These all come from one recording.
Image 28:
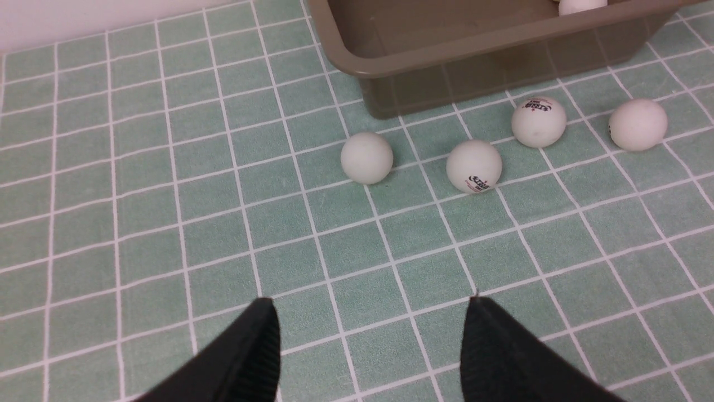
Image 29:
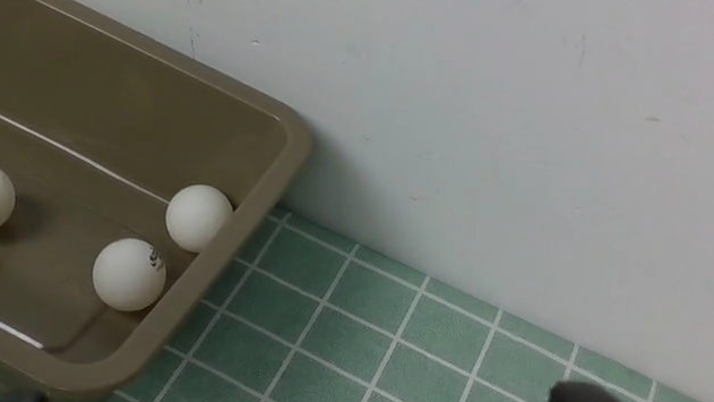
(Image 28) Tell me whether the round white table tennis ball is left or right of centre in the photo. Right
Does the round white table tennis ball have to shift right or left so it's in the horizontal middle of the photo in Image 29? Right
